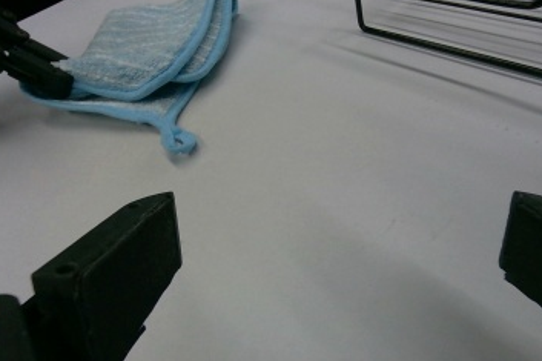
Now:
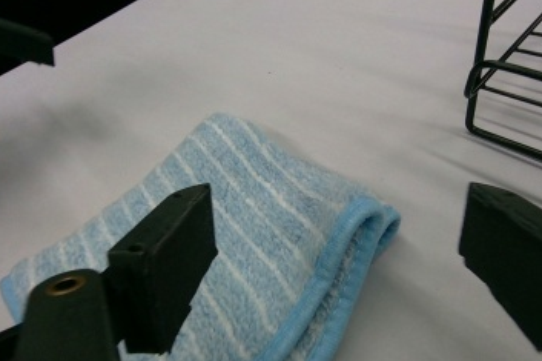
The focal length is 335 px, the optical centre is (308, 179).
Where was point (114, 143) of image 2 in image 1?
hidden
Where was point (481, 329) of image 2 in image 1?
[336, 129]
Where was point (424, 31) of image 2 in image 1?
out of view
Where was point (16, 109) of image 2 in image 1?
hidden
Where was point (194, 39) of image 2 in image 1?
out of view
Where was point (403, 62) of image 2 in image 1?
out of view
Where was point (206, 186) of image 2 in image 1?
on the gripper
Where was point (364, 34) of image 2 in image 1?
out of view
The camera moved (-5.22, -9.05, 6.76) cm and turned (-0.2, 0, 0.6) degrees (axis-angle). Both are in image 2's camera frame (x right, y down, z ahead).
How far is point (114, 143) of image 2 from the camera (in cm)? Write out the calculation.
In image 1: hidden, so can't triangulate
Depth by eye ≈ 26.7 cm
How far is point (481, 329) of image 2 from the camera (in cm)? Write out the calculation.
In image 1: (336, 129)
Lens distortion: small
Corrected for the turn = (336, 129) rotated by (0.2, 0, -0.6) degrees = (335, 128)
Shift in y = 128 - 329 = -201 px
Pixels from centre = 128 - 179 = -51 px
Depth = (focal length × move down - pixels from centre × move ahead) / shift = (335 × (-9.05) - (-51) × 6.76) / (-201) = (-3031.75 - (-344.76)) / (-201) = -2686.99 / (-201) = 13.4 cm
